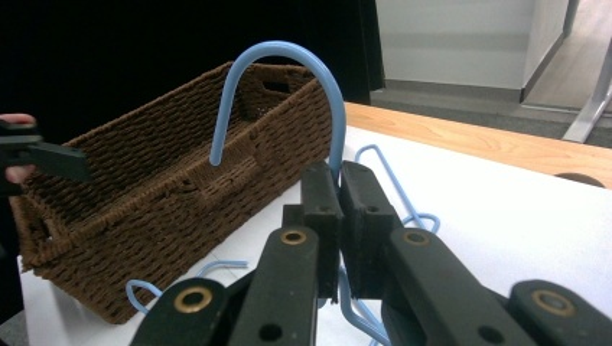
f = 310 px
Operator: How far is the spot at pixel (494, 114) from me, looking through this camera (centimetres)?
Robot: 152.9 cm.
Operator: Give me the depth of the spot at pixel (511, 143). [centimetres]
Robot: 42.2 cm.
Operator: camera to the spot at pixel (91, 59) longer than camera to the spot at pixel (443, 68)? Write 1 for yes and 0 for no.
Robot: 0
Operator: For this image, determine the depth of the spot at pixel (390, 129). [centimetres]
Robot: 52.1 cm.
Operator: Which sits further from the lens, the spot at pixel (303, 268) or the spot at pixel (390, 195)?
Robot: The spot at pixel (390, 195).
Operator: Next, the distance between the spot at pixel (390, 195) and the spot at pixel (303, 268). [centimetres]
Robot: 33.3 cm.
